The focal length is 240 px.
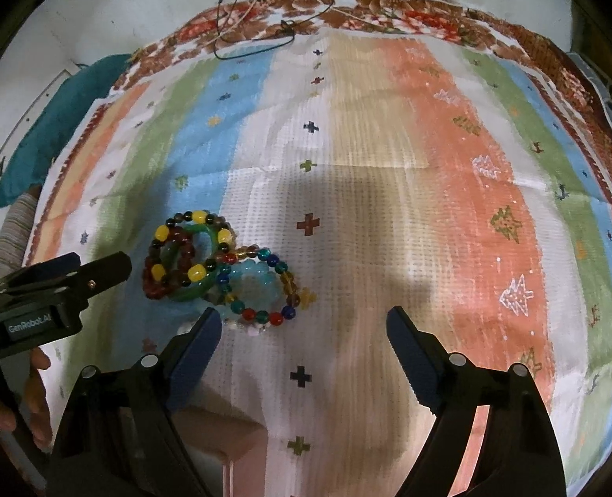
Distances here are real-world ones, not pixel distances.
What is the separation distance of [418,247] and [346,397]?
122 mm

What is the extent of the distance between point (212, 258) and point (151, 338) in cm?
10.2

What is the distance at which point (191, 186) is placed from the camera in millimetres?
231

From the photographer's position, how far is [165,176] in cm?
24.8

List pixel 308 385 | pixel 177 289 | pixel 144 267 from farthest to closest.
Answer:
pixel 144 267 → pixel 177 289 → pixel 308 385

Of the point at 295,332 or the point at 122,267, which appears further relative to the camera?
the point at 295,332

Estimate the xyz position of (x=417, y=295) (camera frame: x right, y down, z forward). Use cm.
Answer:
(8.1, 3.4, 16.0)

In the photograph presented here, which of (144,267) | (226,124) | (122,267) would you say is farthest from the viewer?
(226,124)

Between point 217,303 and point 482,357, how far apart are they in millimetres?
212

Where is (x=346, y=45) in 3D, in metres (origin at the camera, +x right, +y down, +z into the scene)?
(0.073, -0.372, 0.322)

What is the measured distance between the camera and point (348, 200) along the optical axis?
0.194m

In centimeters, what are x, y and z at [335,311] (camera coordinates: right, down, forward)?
(2.1, 4.3, 16.3)

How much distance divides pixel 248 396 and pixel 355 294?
4.28 inches

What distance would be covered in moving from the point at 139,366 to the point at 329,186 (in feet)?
0.607

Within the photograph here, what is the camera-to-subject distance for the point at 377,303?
0.162m

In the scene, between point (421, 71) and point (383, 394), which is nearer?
point (383, 394)

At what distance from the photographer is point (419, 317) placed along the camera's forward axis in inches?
6.07

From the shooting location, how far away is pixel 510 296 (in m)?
0.146

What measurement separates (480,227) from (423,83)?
0.238m

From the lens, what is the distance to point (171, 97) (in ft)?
1.108

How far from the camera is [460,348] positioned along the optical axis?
13.9 cm

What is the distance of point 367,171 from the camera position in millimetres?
203

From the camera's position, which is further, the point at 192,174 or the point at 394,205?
the point at 192,174
